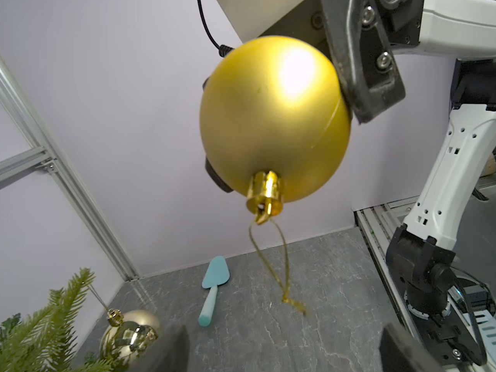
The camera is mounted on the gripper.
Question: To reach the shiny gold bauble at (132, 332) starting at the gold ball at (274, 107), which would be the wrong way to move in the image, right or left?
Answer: right

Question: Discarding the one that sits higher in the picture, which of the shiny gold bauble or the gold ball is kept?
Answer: the shiny gold bauble

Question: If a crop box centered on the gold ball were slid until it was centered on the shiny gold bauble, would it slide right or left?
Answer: left

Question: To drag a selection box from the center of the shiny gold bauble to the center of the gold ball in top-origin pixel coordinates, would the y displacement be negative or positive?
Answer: negative

